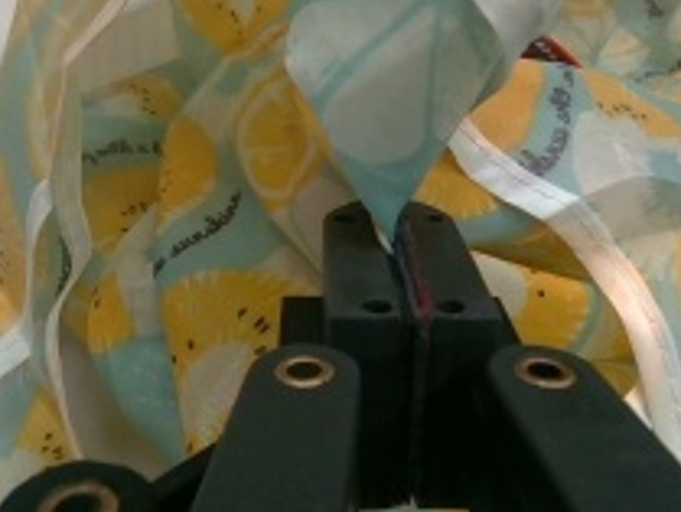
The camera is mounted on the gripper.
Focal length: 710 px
What is the distance between the camera and the spot at x=402, y=448, in cm? -> 8.5
Hey, which is nearer the camera, the spot at x=474, y=291 or the spot at x=532, y=490? -> spot at x=532, y=490
Please tell me the depth of the spot at x=513, y=337 as seen from the camera. (Unit: cm) -> 8.6
